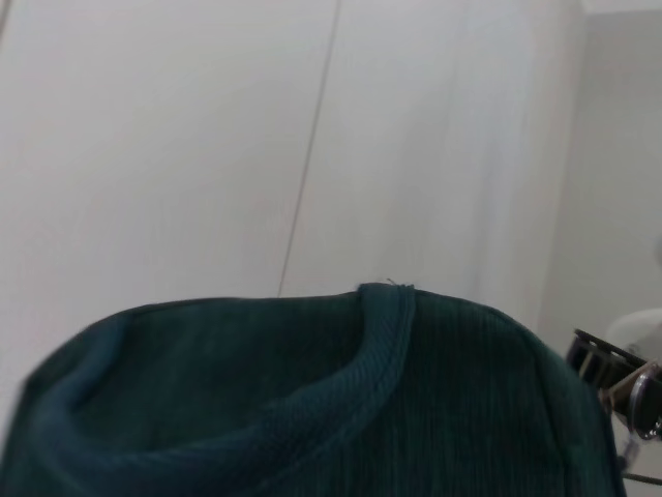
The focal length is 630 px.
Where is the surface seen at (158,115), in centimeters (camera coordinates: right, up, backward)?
(-14.6, 12.1, -56.1)

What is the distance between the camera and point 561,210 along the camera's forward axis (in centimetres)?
165.2

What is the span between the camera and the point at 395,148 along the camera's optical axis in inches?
35.97

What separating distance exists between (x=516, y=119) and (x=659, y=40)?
2.020 feet

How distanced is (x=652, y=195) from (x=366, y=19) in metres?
1.065

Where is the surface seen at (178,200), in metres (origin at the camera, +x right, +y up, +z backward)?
(-0.136, 0.048, -0.589)

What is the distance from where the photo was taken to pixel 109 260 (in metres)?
0.534

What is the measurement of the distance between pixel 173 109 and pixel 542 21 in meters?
1.074

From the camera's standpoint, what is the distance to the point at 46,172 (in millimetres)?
482

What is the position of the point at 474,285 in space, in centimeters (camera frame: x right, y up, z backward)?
(28.9, -6.5, -121.5)

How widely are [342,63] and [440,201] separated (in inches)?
13.90

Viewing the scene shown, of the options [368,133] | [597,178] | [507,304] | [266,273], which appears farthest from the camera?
[597,178]

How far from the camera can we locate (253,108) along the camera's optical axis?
0.660 metres

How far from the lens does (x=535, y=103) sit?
1398 millimetres

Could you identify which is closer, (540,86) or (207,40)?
(207,40)

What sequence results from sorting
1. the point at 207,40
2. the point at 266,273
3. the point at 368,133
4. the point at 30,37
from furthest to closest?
the point at 368,133 → the point at 266,273 → the point at 207,40 → the point at 30,37

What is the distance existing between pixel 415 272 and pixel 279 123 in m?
0.404

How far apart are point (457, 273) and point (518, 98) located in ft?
1.391

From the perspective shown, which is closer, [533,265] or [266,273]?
[266,273]

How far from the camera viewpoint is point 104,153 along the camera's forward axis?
0.521m

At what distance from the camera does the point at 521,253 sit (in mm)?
1441

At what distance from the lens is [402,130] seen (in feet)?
3.037

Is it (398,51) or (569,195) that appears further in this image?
(569,195)
